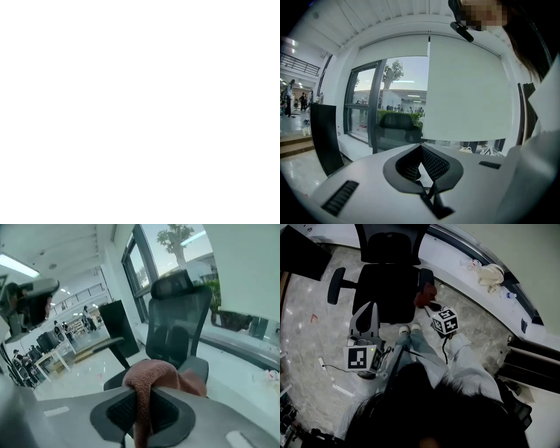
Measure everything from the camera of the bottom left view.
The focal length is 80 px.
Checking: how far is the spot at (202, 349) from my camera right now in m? 0.64
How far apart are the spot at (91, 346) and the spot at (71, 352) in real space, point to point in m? 1.20
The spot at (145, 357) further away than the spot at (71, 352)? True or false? False.
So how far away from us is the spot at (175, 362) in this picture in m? 0.54
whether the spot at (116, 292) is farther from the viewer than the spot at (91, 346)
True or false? False.
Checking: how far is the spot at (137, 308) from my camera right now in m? 2.01
